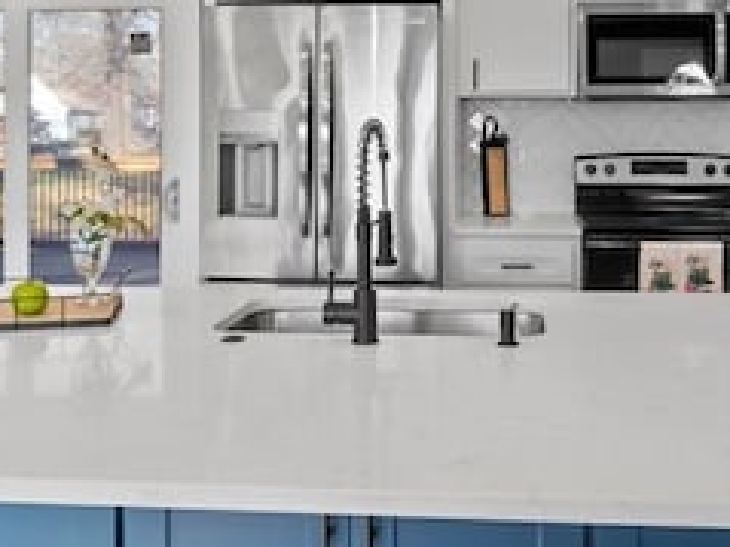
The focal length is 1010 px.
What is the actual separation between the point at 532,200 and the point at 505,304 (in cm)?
236

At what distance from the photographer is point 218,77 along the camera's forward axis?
405 cm

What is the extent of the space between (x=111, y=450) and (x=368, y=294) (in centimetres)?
73

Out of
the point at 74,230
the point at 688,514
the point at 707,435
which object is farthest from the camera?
the point at 74,230

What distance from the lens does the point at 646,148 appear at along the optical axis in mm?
4445

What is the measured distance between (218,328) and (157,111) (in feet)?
9.03

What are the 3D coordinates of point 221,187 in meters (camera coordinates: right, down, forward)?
(-0.57, -0.35, 4.10)

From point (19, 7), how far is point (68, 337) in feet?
10.3

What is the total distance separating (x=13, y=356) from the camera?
2.02 m

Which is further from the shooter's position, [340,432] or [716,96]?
[716,96]

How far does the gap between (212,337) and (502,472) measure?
964 millimetres

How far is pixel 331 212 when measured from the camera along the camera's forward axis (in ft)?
13.1

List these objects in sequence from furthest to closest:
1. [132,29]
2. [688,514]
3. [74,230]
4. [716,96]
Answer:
[132,29] → [716,96] → [74,230] → [688,514]

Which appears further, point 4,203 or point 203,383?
point 4,203

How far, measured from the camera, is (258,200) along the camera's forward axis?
4.07 meters

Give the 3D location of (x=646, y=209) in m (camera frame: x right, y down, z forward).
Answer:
(1.24, -0.28, 4.36)

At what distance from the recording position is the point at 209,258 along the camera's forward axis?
4154 mm

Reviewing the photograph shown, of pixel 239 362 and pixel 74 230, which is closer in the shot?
pixel 239 362

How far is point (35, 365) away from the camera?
1943mm

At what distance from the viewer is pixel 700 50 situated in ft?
13.1

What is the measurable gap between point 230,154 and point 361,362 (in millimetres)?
2319

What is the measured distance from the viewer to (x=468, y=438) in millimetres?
1453

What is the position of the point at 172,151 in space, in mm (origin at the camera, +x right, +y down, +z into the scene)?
(-886, -580, 4771)
